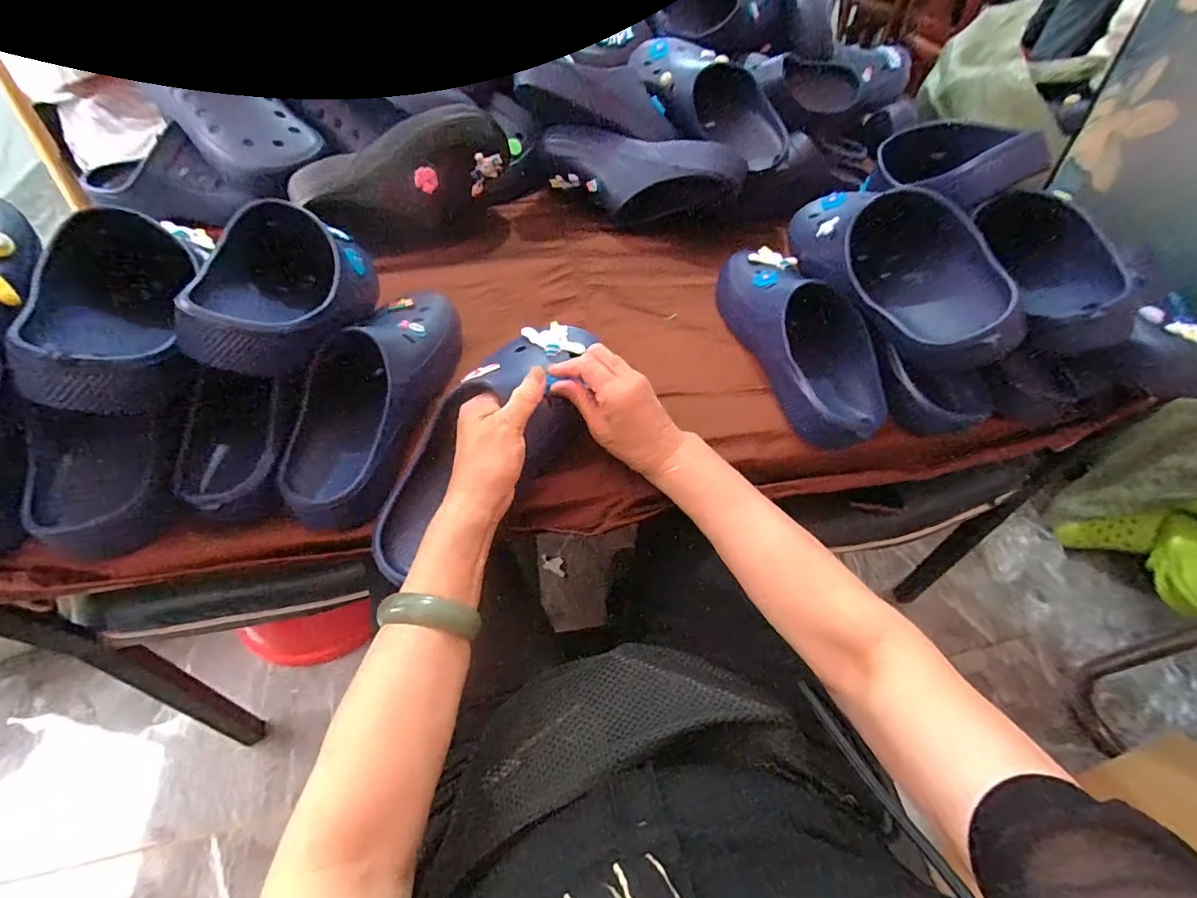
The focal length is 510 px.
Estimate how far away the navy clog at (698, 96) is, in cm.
71.2
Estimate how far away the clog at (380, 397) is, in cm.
45.9
